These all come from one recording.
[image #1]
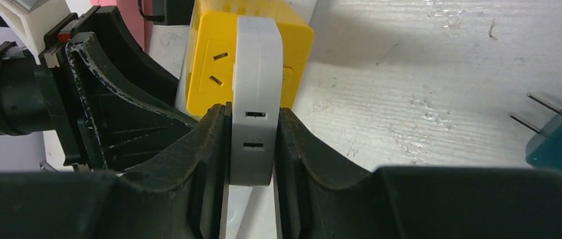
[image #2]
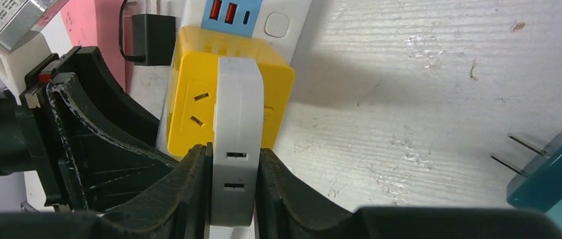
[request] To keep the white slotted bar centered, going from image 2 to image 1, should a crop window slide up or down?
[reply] up
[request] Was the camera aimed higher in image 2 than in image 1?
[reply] yes
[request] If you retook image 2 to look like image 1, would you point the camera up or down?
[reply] down
